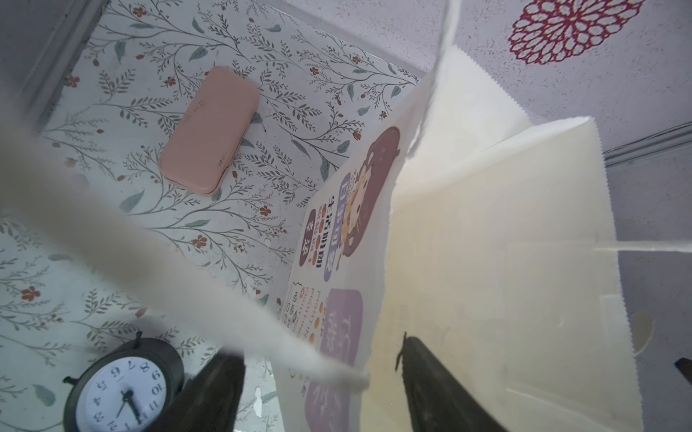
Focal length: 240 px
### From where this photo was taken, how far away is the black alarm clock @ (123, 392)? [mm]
235 millimeters.

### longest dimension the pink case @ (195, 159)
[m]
0.163 meters.

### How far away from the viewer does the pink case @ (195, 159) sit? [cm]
30.0 centimeters.

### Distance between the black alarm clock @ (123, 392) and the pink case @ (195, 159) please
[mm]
238 millimeters.

